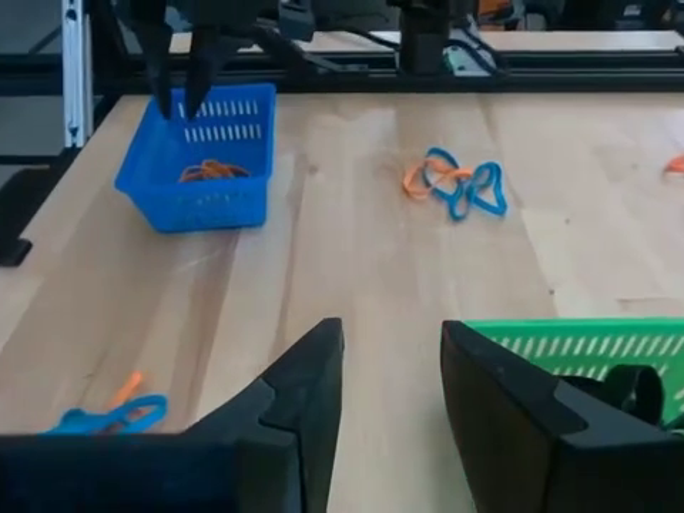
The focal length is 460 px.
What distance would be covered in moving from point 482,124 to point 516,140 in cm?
4.2

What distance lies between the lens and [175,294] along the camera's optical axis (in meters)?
0.33

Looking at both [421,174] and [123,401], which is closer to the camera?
[123,401]

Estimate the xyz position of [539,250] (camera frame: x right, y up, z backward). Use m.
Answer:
(0.154, 0.005, -0.357)

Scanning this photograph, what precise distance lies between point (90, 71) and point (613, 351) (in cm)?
54.0

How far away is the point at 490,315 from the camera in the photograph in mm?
315

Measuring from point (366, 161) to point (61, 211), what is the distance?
27.5cm

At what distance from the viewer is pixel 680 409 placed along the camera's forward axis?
0.25 m

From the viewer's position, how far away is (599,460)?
49 millimetres

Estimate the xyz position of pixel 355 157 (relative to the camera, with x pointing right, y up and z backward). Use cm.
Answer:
(1.3, 9.6, -44.9)

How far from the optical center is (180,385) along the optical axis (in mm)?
283

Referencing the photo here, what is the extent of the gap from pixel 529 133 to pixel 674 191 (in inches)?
5.63

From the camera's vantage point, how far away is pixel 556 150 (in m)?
0.45

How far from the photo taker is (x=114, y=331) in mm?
312

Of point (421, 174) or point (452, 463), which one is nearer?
point (452, 463)

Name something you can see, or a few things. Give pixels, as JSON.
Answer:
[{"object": "green mesh basket", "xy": [604, 349]}]

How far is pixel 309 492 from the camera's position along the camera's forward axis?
6.9cm

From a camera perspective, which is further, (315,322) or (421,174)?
(421,174)
